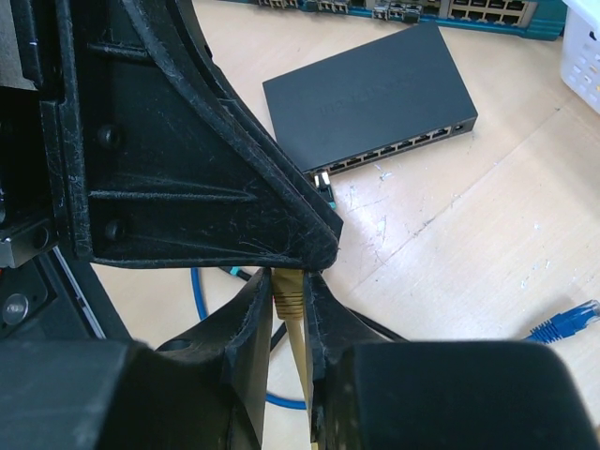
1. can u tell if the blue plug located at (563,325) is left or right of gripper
right
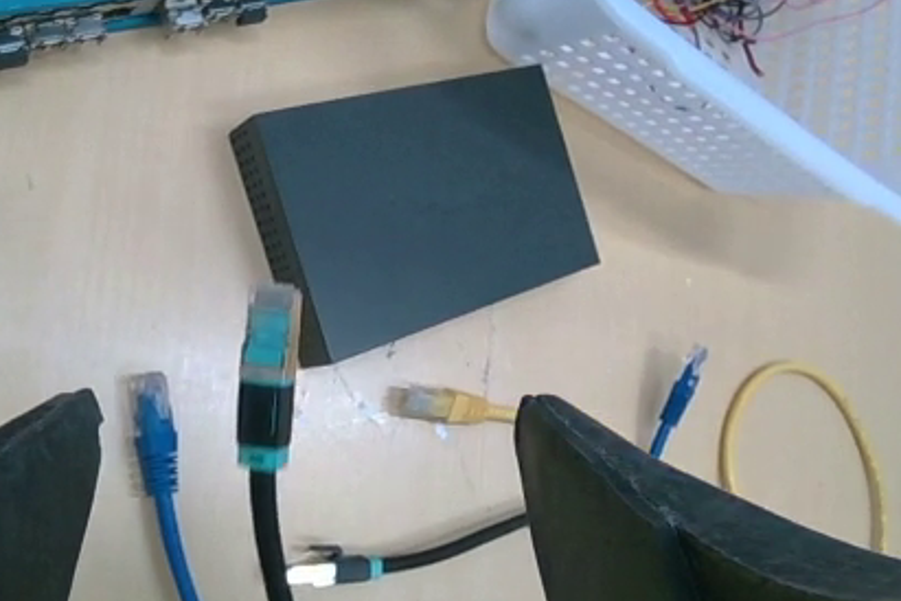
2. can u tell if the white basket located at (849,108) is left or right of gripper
right
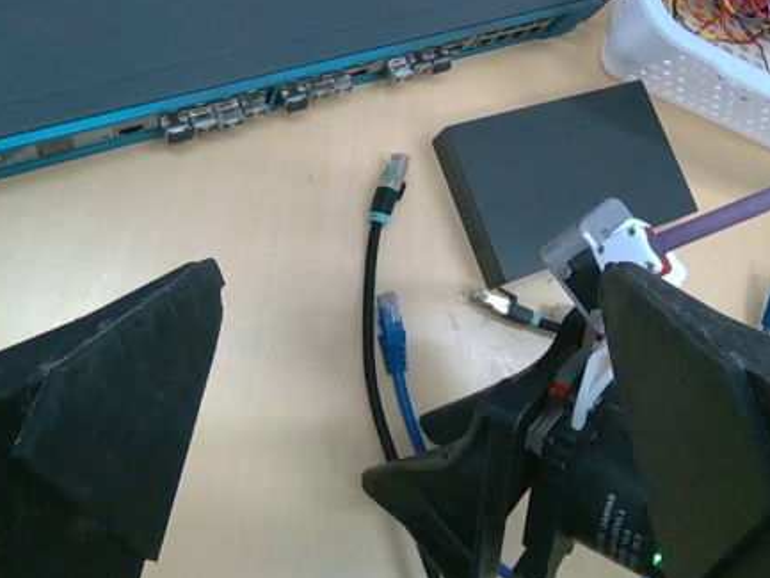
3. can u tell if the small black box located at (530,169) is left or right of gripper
right
